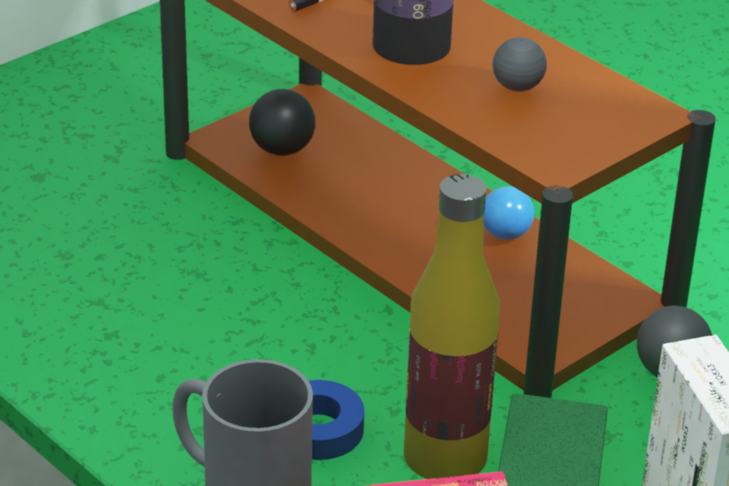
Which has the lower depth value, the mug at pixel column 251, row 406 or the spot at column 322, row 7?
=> mug at pixel column 251, row 406
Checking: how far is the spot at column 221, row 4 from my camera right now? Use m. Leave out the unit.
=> 1.57
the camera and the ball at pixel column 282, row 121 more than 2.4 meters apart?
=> No.
